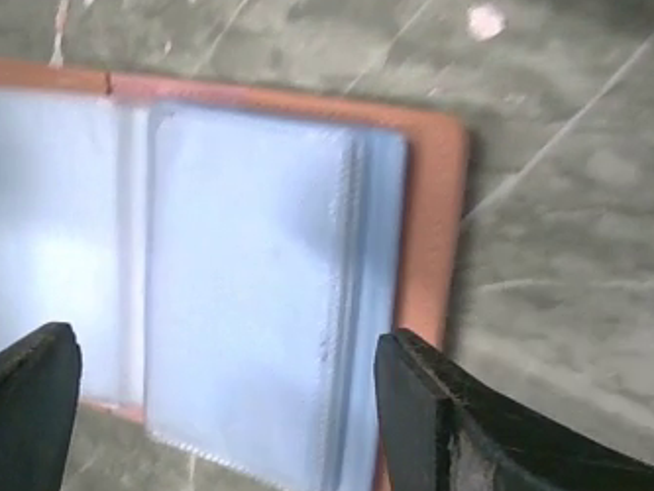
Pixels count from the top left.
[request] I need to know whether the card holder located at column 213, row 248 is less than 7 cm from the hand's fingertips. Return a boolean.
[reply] true
